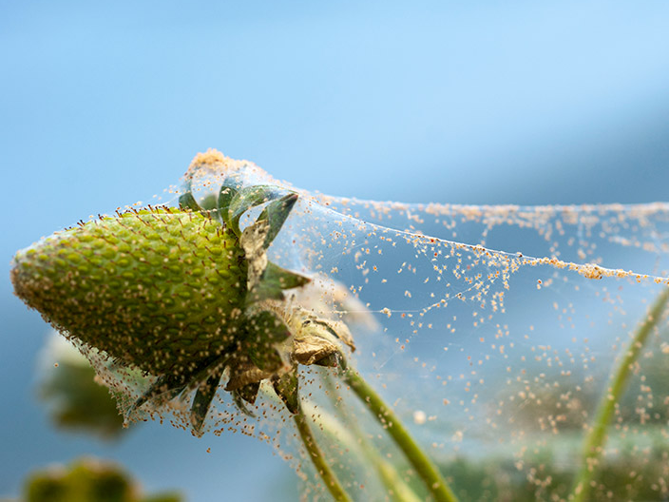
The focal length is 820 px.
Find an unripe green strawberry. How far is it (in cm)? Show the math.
Pixel: (140, 286)
Edges: (10, 273), (244, 296)
Apparent size = sqrt((244 - 10)**2 + (296 - 273)**2) = 235 px
Actual size ~ 2.2 cm
Depth = focal length * actual size / apparent size = 820 * 2.2 / 235 = 7.7 cm
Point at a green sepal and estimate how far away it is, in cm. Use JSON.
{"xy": [203, 400], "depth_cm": 8.3}
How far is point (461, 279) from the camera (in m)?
0.094
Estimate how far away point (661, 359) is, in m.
0.111
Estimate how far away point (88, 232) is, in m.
0.079
